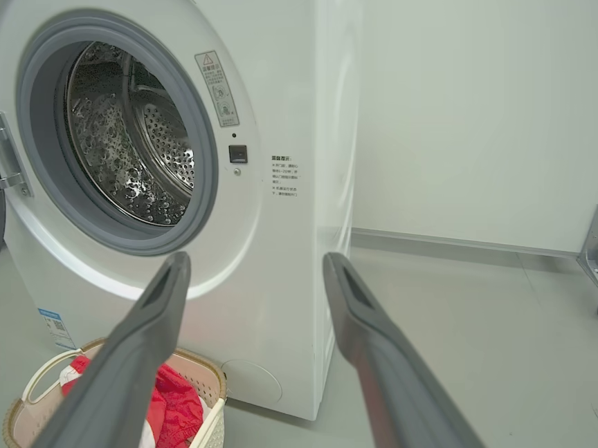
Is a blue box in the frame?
no
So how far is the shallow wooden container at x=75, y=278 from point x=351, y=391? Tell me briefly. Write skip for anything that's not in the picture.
skip
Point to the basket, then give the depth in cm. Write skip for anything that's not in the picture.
x=210, y=442, 41.2 centimeters
